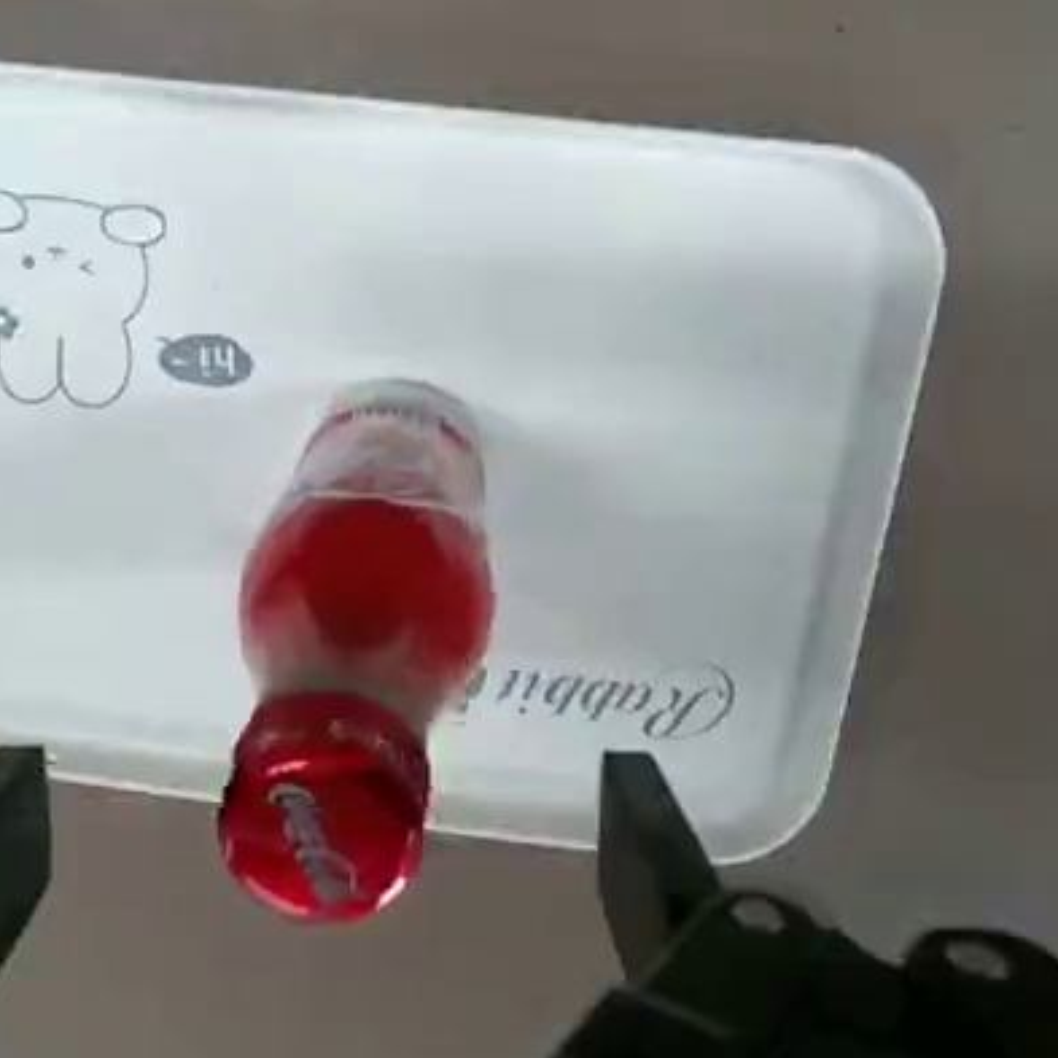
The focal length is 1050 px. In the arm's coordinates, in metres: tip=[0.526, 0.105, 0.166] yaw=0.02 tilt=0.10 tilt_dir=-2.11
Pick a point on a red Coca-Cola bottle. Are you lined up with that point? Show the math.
Red Coca-Cola bottle: at (340, 636)
Spot straight below the gripper: (328, 773)
Gap right in the image: about 0.000 m
Gap up in the image: about 0.015 m
Image right, in the arm's axes = (cos(yaw), sin(yaw)) = (cos(0.02), sin(0.02)) = (1.000, 0.020)
Image up, in the arm's axes = (-sin(yaw), cos(yaw)) = (-0.020, 1.000)
Move = gap right * image right + gap up * image up = 0.000 * (1.000, 0.020) + 0.015 * (-0.020, 1.000) = (0.000, 0.015) m
Target = tip + move = (0.526, 0.105) + (0.000, 0.015) = (0.526, 0.120) m
Distance to move = sqrt(0.000^2 + 0.015^2) = 0.015 m
Lined up (within 0.02 m)? 0.015 < 0.02, so yes
